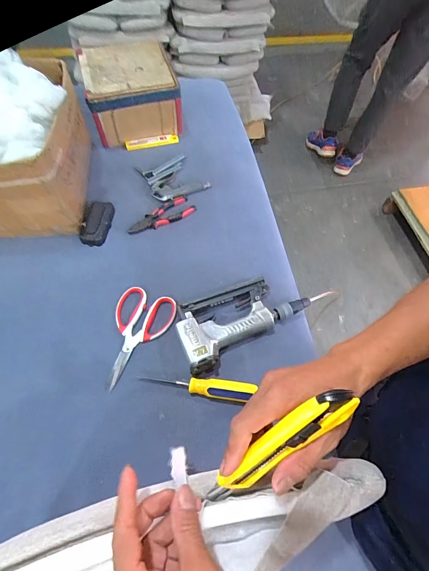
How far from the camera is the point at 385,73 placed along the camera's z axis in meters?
1.449

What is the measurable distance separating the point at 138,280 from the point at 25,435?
312mm

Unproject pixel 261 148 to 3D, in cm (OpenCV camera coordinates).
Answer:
(29.5, -86.0, 200.8)

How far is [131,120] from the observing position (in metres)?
0.775

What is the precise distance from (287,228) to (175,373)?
1293mm

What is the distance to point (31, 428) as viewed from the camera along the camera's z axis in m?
0.502

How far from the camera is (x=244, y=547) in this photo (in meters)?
0.288

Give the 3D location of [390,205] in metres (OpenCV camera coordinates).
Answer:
(0.921, -0.416, 1.674)

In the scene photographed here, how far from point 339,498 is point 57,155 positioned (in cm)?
64.7

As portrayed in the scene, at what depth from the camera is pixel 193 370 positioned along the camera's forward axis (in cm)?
52.6

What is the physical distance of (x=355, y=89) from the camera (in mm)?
1729

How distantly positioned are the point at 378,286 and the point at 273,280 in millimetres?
1147

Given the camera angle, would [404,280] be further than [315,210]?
No

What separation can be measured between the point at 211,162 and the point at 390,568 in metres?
0.798

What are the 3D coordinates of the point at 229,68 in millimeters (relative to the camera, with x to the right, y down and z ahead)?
(75, -1072, 1582)

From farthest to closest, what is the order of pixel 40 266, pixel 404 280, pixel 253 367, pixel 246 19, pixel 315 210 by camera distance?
pixel 315 210 > pixel 404 280 > pixel 246 19 > pixel 40 266 > pixel 253 367

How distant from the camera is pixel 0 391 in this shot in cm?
53.5

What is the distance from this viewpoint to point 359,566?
438 millimetres

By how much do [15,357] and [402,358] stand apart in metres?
0.592

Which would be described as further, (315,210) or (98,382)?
(315,210)

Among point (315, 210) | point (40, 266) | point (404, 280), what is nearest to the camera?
point (40, 266)

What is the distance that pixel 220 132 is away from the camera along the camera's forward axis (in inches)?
34.12

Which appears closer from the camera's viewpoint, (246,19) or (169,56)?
(246,19)
